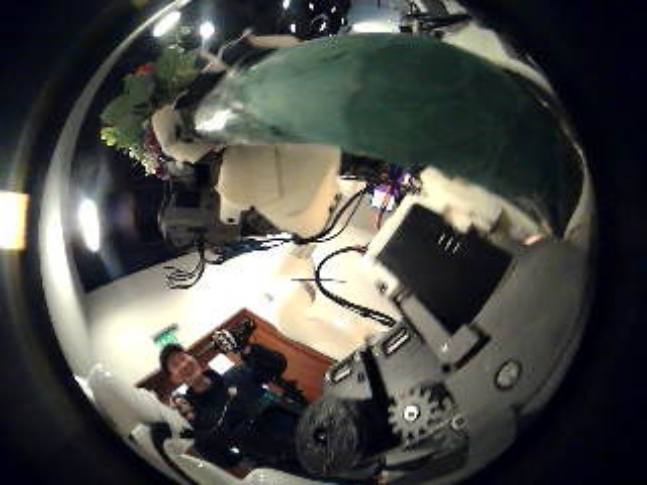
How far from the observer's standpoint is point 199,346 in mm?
1051

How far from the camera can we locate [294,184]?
0.106 m

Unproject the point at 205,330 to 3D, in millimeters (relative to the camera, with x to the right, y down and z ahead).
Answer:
(-1241, 993, 1245)

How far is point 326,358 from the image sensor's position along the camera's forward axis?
1350 mm

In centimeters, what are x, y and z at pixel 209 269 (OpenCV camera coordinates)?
(-172.2, 48.2, 203.9)

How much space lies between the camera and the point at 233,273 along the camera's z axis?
2.110m

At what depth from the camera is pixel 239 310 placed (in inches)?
64.13

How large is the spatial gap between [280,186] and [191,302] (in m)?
2.264

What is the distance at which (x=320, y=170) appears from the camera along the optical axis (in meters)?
0.101

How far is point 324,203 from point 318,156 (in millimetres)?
34

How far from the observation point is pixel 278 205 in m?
0.114

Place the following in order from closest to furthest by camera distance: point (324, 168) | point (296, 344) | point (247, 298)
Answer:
point (324, 168), point (296, 344), point (247, 298)

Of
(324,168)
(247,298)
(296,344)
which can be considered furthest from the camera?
(247,298)

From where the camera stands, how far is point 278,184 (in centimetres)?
10.7

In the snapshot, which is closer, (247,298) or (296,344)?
(296,344)

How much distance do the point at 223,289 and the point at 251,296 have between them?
409 millimetres

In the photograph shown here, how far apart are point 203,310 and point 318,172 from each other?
213.7cm

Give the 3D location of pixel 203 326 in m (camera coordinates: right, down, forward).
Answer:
(-1.289, 0.969, 1.276)

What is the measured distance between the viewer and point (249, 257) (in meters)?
2.475

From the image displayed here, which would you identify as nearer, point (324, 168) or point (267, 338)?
point (324, 168)
